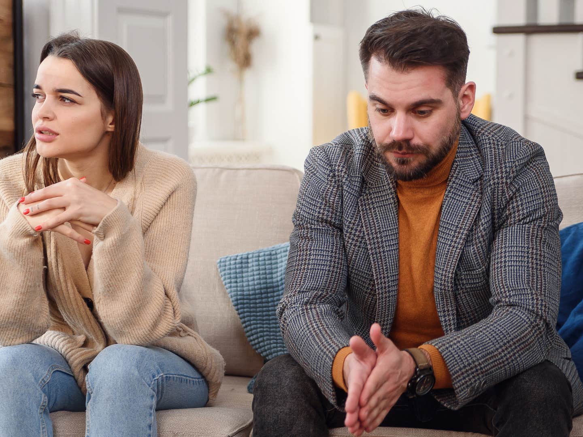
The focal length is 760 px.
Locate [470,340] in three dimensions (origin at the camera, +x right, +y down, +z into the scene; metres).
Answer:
(0.30, 0.20, 1.29)

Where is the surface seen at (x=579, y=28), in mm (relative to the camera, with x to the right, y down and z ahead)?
(1166, -770, 3144)

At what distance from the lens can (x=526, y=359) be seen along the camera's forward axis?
4.31 ft

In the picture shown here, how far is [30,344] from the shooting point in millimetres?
1376

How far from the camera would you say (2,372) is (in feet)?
4.21

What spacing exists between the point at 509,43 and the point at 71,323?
241cm

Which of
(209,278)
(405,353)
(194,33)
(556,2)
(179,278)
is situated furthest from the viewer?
(194,33)

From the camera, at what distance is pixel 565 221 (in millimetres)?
1835

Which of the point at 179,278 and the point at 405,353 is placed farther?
the point at 179,278

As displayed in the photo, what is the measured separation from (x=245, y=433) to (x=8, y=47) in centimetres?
204

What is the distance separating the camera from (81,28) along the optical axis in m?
2.95

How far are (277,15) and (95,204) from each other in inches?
207

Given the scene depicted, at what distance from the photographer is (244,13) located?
21.1 feet

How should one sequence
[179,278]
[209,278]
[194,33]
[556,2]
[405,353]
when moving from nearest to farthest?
1. [405,353]
2. [179,278]
3. [209,278]
4. [556,2]
5. [194,33]

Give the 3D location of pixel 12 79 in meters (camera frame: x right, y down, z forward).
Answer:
(-1.07, -0.54, 2.89)

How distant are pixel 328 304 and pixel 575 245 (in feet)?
2.09

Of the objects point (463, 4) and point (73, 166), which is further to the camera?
point (463, 4)

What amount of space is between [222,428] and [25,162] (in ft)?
2.19

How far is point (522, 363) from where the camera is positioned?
51.4 inches

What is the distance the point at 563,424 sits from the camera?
4.06 ft

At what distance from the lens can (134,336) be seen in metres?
1.38

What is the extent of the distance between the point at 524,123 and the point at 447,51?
2.03m

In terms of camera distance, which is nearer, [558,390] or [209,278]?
[558,390]
